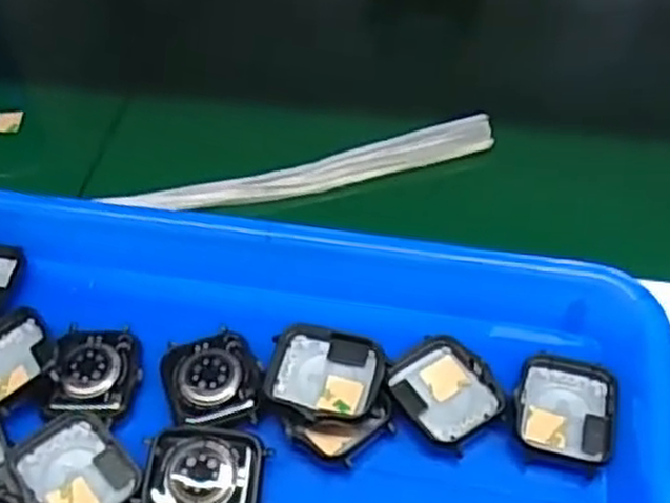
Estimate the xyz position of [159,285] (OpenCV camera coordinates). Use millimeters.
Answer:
(-82, 16, 389)

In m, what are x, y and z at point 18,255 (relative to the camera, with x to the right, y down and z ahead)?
(-0.144, 0.002, 0.378)

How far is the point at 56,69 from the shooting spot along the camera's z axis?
2.158 metres

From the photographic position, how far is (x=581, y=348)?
0.348 m

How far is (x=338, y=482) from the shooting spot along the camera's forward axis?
0.313 meters

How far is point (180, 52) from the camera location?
2496 mm

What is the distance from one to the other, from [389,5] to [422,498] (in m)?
0.873

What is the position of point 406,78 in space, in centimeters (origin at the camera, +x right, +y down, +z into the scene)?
(9.5, -22.9, 111.1)

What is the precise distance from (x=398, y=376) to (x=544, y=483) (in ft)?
0.225

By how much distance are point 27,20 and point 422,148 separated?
1848mm

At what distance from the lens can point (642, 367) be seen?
0.322 meters

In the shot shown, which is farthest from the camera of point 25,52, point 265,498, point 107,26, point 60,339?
point 107,26

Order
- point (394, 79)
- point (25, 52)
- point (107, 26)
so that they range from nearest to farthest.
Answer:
point (394, 79) < point (25, 52) < point (107, 26)

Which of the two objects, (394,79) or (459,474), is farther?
(394,79)

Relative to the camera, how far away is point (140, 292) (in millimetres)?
386

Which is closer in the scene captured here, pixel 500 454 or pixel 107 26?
pixel 500 454

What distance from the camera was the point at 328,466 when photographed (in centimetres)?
31.5

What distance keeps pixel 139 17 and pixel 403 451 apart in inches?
90.79

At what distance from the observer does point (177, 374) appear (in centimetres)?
33.4

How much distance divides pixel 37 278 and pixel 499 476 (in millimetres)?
216

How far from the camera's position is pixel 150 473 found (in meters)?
0.309

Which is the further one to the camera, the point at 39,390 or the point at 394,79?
the point at 394,79

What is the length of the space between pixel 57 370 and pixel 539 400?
7.50 inches
